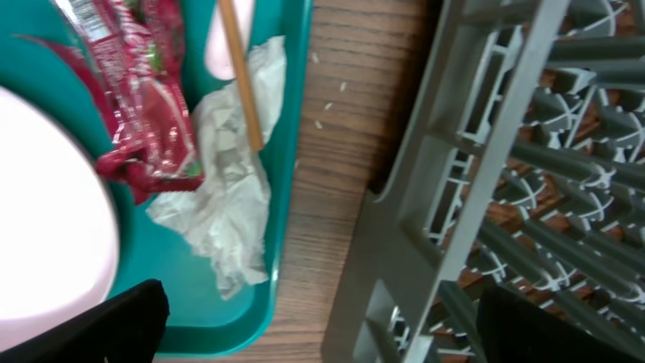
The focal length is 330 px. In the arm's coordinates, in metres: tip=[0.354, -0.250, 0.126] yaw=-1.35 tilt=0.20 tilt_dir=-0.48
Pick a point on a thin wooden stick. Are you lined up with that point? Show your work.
Thin wooden stick: at (229, 19)
Where the gripper would land: (297, 174)
Offset right in the image ≈ -0.035 m
Offset up in the image ≈ 0.090 m
Image right, in the arm's axes = (cos(yaw), sin(yaw)) = (cos(-1.35), sin(-1.35)) = (0.219, -0.976)
Image up, in the arm's axes = (-sin(yaw), cos(yaw)) = (0.976, 0.219)
Move = offset right * image right + offset up * image up = -0.035 * (0.219, -0.976) + 0.090 * (0.976, 0.219) = (0.080, 0.054) m
New position = tip + move = (0.354, -0.250) + (0.080, 0.054) = (0.434, -0.196) m
Length of the move = sqrt(0.080^2 + 0.054^2) = 0.097 m
Lined up (within 0.02 m)? 0.097 >= 0.02, so no
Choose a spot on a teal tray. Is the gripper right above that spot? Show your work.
Teal tray: at (216, 326)
Where the gripper would land: (297, 174)
Offset right in the image ≈ -0.064 m
Offset up in the image ≈ -0.118 m
Image right, in the arm's axes = (cos(yaw), sin(yaw)) = (cos(-1.35), sin(-1.35)) = (0.219, -0.976)
Image up, in the arm's axes = (-sin(yaw), cos(yaw)) = (0.976, 0.219)
Move = offset right * image right + offset up * image up = -0.064 * (0.219, -0.976) + (-0.118) * (0.976, 0.219) = (-0.129, 0.037) m
New position = tip + move = (0.354, -0.250) + (-0.129, 0.037) = (0.225, -0.213) m
Length of the move = sqrt((-0.129)^2 + 0.037^2) = 0.134 m
Lined up (within 0.02 m)? 0.134 >= 0.02, so no
